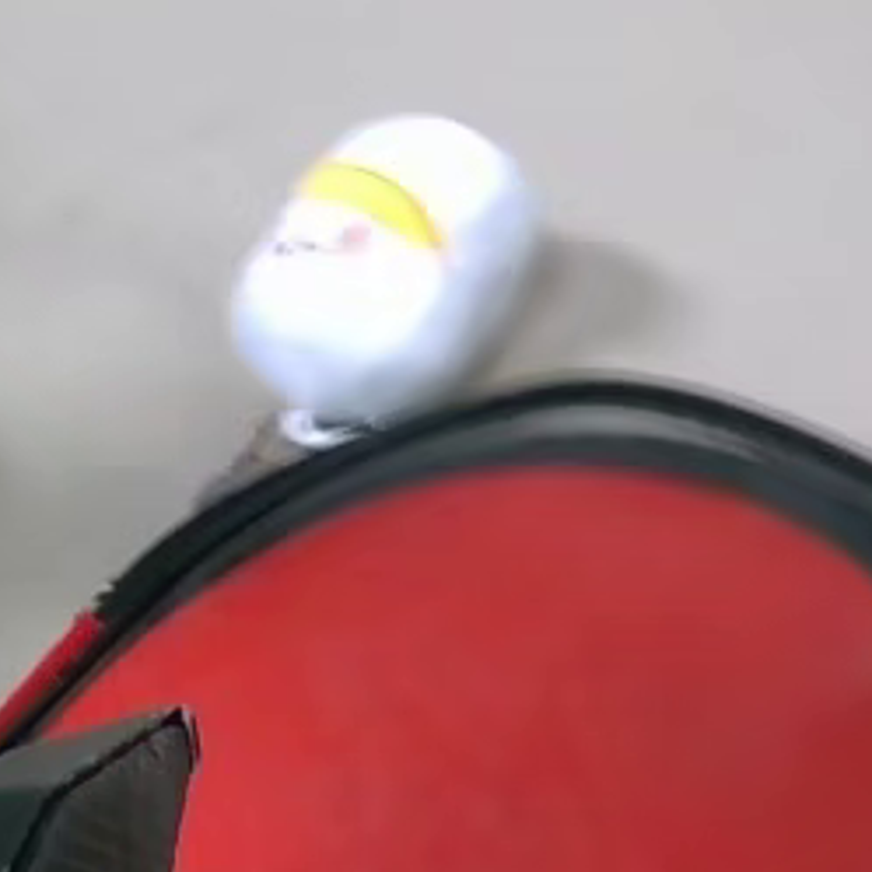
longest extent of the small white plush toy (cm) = 7.4
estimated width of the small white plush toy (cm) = 5.0
